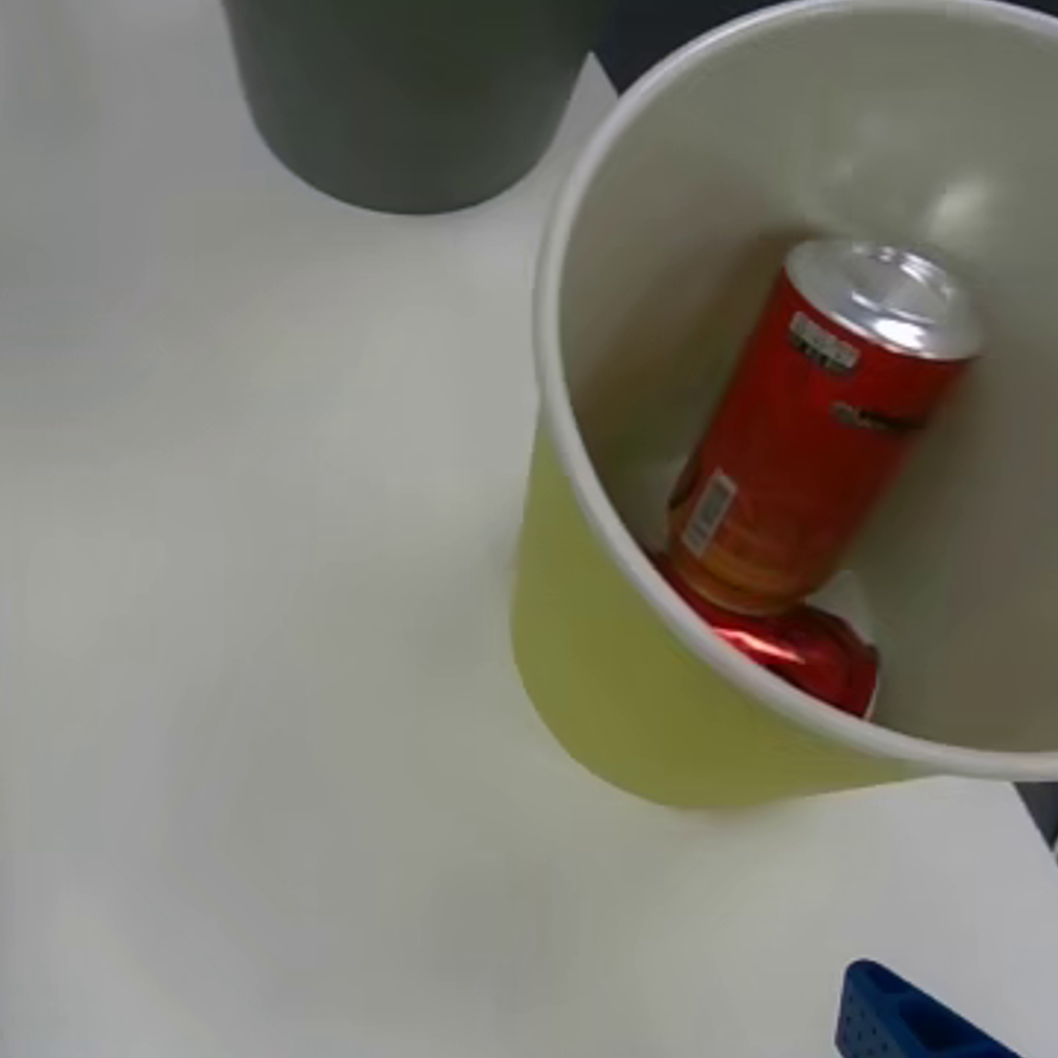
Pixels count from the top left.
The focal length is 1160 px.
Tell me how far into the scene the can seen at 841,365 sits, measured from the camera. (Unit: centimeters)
It's 35.1 cm away.

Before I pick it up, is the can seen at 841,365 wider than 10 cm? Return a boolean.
false

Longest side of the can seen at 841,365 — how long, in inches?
About 5.1 in, I think.

